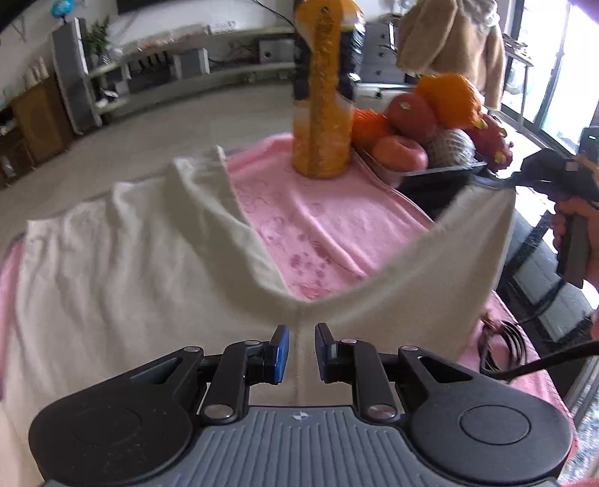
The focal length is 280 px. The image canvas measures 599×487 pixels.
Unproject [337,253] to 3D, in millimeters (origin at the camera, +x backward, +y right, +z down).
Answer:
(-298, 38, -12)

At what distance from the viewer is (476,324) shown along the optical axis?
0.240 m

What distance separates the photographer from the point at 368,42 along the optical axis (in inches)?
59.83

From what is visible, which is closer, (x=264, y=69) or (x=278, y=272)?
(x=278, y=272)

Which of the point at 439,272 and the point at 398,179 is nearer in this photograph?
the point at 439,272

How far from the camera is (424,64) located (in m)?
1.018

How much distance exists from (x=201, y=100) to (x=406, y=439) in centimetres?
208.4

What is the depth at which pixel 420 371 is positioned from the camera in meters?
0.075

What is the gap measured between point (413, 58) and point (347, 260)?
4.451 ft

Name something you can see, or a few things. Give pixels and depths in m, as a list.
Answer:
- fluffy pink towel (307,221): 0.328 m
- white pants (124,262): 0.282 m

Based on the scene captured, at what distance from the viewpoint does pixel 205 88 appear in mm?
1737

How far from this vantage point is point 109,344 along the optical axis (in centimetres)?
21.9

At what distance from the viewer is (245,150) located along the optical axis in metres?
0.409

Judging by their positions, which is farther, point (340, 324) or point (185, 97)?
point (185, 97)

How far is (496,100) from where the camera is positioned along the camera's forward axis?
108.5 centimetres

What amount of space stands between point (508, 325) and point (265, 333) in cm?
25.6

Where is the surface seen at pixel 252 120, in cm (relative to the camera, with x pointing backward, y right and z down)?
(-136.0, -27.2, -78.4)

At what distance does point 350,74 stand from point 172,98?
2.021 m
